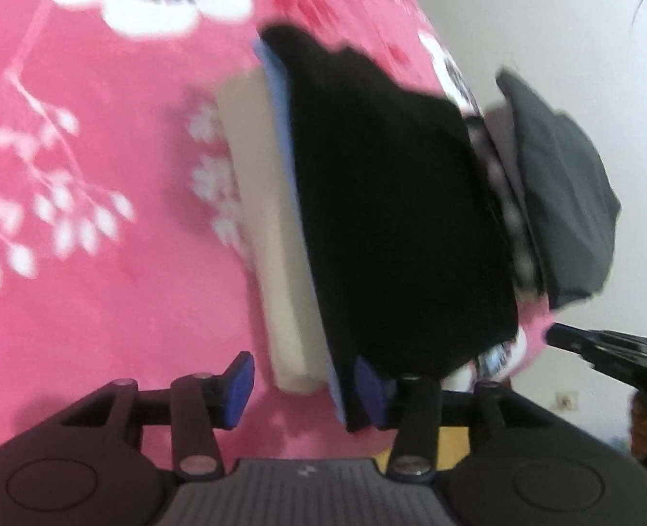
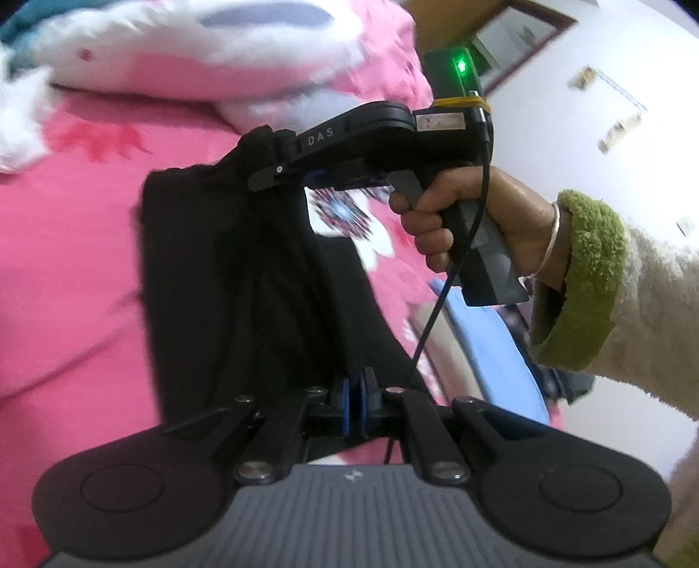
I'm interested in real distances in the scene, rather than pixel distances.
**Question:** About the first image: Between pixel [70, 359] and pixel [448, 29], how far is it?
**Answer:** 1908 mm.

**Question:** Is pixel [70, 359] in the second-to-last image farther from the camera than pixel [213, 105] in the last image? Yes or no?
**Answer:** No.

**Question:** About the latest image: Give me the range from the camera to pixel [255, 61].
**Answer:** 340 mm.

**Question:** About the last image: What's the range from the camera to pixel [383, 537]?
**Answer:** 42 mm.

